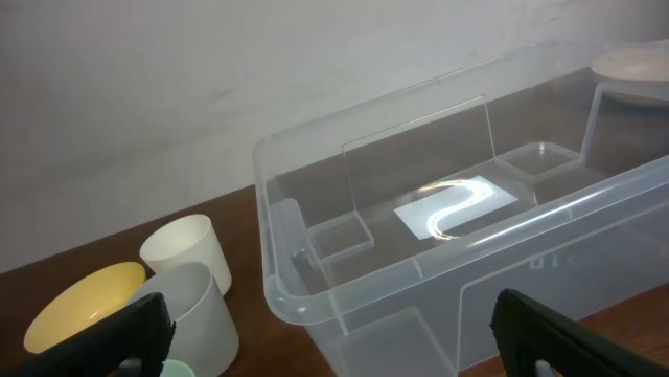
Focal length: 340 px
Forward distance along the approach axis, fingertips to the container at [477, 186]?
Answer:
310 millimetres ahead.
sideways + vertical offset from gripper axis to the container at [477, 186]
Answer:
It's 176 millimetres to the right and 111 millimetres down.
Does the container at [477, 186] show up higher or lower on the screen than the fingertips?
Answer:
The container at [477, 186] is higher in the frame.
